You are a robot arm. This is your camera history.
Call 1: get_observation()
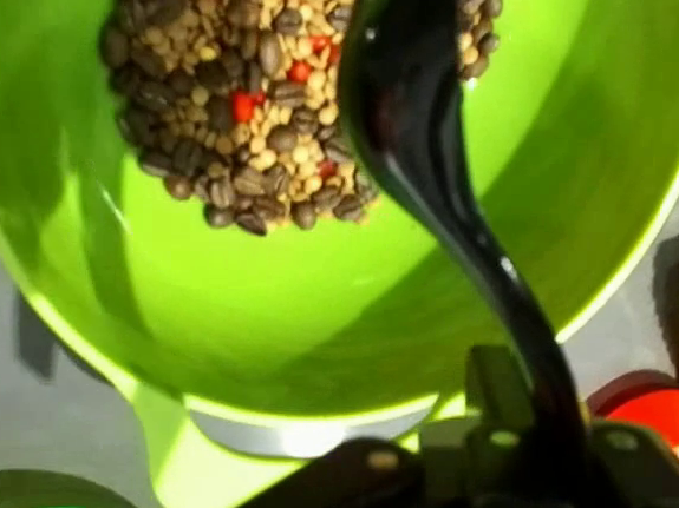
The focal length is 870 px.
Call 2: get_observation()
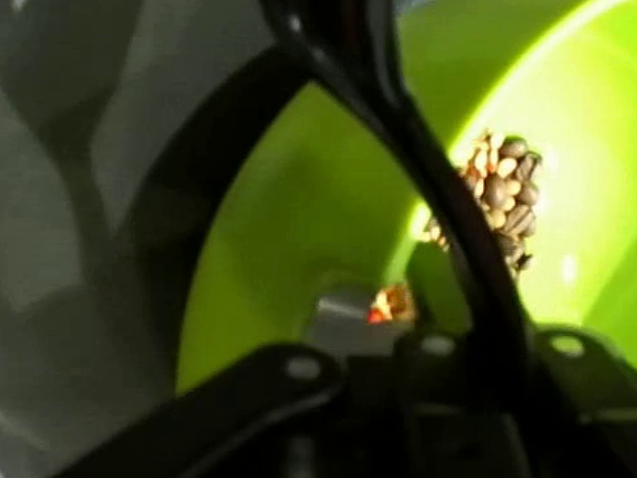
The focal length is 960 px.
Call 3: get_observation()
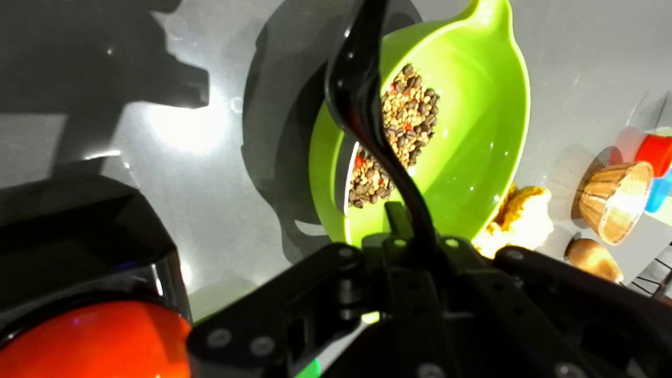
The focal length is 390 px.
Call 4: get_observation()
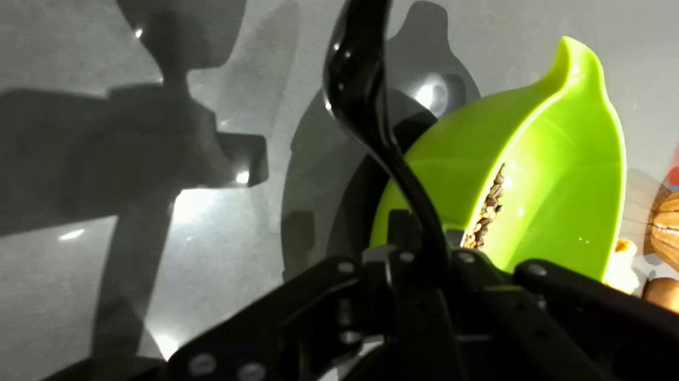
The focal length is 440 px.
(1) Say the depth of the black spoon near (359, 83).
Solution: About 123 millimetres.
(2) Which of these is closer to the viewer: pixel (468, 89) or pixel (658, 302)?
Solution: Pixel (468, 89).
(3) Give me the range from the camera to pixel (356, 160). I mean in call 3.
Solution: About 309 millimetres.
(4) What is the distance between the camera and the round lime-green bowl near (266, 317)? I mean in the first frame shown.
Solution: About 275 millimetres.
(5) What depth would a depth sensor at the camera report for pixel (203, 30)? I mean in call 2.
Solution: About 222 millimetres.
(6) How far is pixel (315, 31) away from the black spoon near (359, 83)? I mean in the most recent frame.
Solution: About 103 millimetres.
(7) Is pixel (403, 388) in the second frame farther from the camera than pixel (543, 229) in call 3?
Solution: No.
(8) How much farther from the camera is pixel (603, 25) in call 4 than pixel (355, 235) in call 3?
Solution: 87 millimetres.
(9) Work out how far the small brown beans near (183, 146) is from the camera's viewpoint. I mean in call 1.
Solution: About 266 millimetres.
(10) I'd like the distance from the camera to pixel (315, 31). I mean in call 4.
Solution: About 212 millimetres.
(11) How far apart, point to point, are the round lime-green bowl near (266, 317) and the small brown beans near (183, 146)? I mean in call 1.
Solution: About 58 millimetres.
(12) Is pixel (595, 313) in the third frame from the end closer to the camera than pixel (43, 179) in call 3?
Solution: No.
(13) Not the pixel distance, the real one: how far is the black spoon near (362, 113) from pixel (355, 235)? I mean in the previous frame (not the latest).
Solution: About 205 millimetres.
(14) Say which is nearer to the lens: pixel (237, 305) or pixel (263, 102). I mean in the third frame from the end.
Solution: Pixel (237, 305).
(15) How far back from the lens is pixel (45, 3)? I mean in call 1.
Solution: About 233 millimetres.
